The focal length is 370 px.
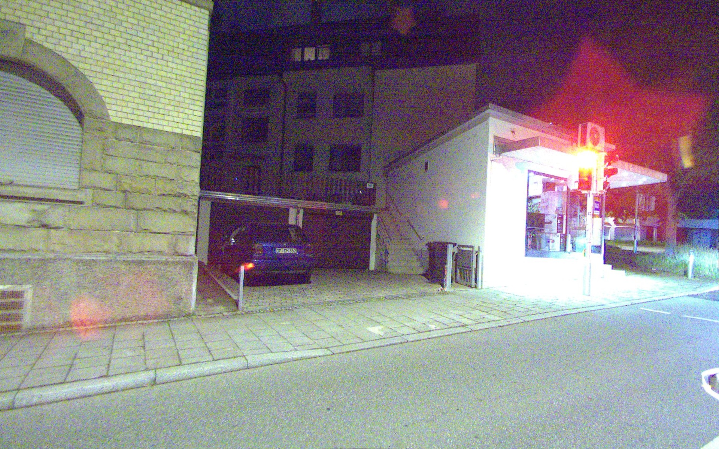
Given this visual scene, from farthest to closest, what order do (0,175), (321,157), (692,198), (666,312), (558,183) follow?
(692,198) > (321,157) > (558,183) > (666,312) > (0,175)

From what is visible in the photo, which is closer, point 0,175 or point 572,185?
point 0,175

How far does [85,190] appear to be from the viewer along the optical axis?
16.3ft

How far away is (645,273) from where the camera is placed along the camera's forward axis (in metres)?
12.1

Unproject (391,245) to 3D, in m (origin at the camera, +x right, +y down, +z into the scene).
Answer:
(1.07, 0.64, 13.27)

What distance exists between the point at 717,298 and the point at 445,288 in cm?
624

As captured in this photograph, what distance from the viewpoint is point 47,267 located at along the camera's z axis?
186 inches

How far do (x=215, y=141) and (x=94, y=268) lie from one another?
53.8 ft

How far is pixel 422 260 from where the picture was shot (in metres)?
12.3

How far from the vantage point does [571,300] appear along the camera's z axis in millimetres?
7542

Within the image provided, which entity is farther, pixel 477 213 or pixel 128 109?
pixel 477 213

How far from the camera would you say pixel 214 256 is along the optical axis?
12.0 metres

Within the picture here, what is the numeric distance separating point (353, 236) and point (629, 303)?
8.45m

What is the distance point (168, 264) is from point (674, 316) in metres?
8.57

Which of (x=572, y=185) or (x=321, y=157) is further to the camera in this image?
(x=321, y=157)

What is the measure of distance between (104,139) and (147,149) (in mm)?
524

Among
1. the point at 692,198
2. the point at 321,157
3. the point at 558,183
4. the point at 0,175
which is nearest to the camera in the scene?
the point at 0,175

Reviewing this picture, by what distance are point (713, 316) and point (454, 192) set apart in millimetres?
5867

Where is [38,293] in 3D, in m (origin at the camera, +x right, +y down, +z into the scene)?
(-4.08, 0.80, 4.65)

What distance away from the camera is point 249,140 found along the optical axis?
19.5 m

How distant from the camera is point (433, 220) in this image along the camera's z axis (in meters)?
11.6

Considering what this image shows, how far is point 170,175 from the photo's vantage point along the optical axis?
17.9 ft

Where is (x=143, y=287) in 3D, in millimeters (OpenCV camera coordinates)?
(-3113, 826, 5252)
